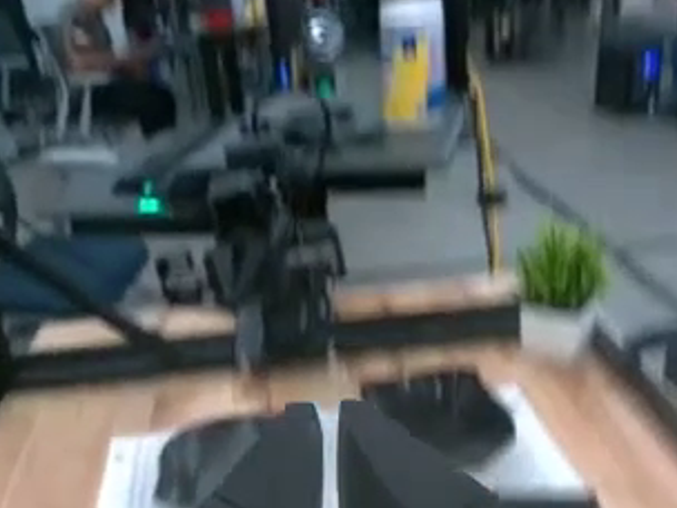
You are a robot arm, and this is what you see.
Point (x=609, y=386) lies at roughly 31.6 in from the camera.
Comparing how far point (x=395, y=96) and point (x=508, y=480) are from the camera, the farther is point (x=395, y=96).
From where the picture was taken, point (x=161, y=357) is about 34.3 in away.
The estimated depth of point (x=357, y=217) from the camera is 150.3 in.
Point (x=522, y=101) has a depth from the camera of 214.2 in.
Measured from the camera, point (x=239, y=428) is 19.2 in away.
